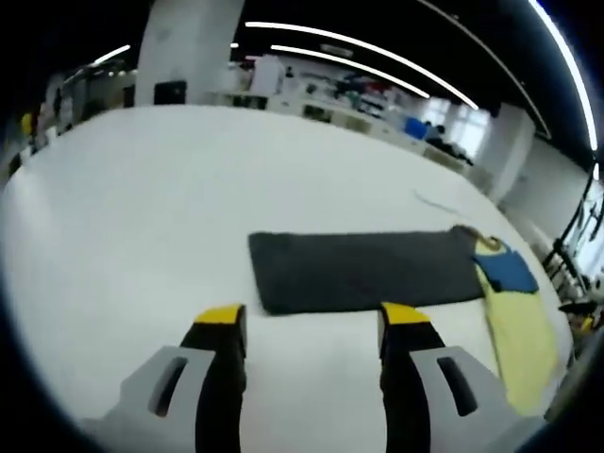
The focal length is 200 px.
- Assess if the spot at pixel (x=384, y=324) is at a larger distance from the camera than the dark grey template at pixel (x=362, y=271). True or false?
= false
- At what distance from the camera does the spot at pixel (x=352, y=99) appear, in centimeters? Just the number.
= 502.9
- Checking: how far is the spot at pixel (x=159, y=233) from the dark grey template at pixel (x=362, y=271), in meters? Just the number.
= 0.212
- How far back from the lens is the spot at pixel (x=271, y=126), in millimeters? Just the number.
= 584
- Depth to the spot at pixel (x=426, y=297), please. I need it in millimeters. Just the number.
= 179
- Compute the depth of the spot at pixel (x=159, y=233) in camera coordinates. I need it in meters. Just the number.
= 0.163
